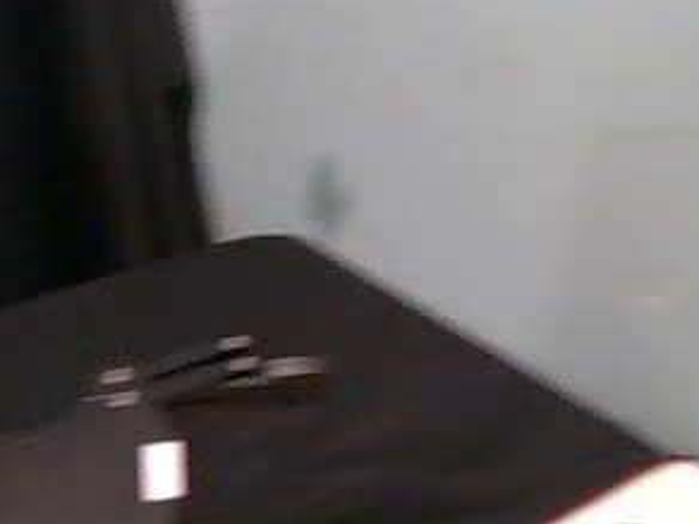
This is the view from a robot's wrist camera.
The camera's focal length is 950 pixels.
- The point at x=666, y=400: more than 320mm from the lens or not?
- Yes.
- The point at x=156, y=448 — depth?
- About 305mm.
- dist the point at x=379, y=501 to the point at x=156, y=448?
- About 185mm.
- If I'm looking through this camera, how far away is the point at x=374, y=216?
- About 741mm.
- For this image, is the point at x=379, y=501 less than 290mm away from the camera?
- No.
